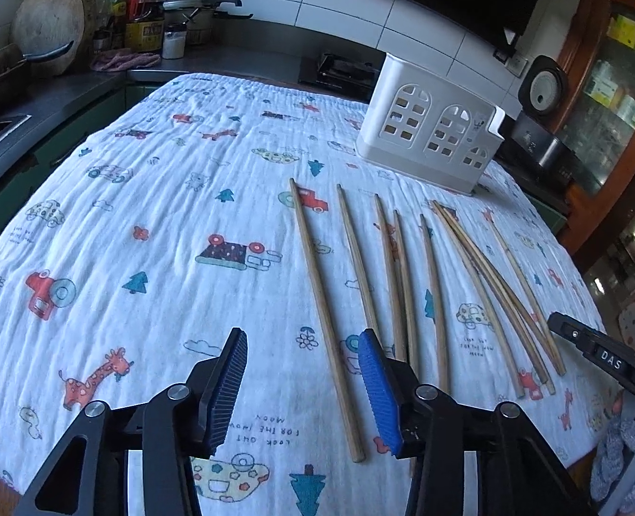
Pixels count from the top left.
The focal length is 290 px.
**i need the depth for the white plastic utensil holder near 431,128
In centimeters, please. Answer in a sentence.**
In camera coordinates, the white plastic utensil holder near 431,128 has a depth of 32.3 centimeters.

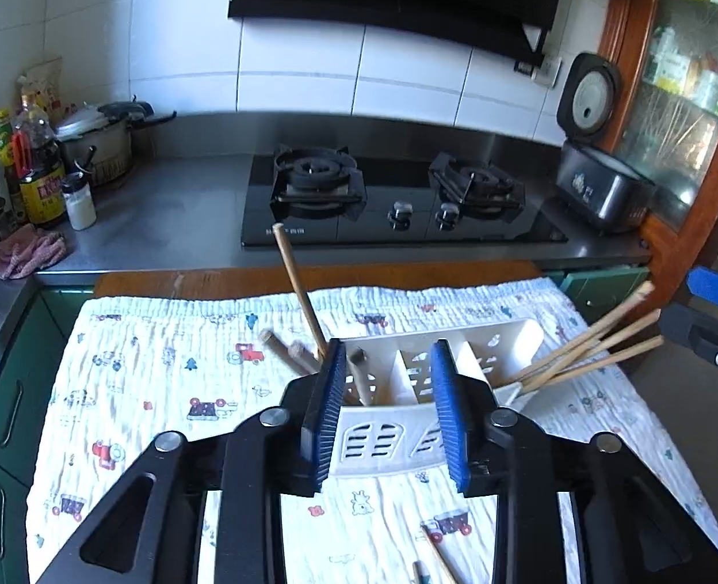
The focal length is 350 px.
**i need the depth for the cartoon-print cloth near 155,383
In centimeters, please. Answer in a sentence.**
In camera coordinates, the cartoon-print cloth near 155,383 has a depth of 35.6 centimeters.

